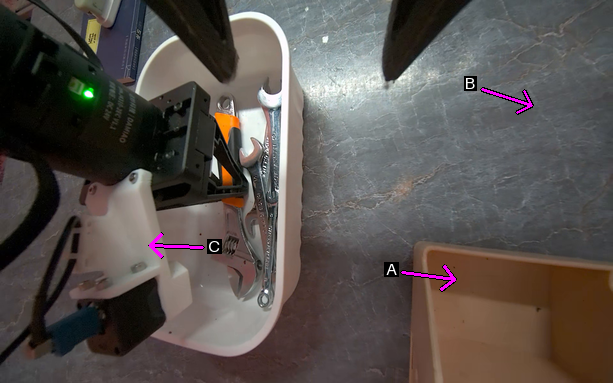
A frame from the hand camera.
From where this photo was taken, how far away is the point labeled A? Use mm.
~159mm
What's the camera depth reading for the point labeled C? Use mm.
~125mm
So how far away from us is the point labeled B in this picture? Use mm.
~161mm
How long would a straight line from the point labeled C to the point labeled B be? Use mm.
~276mm
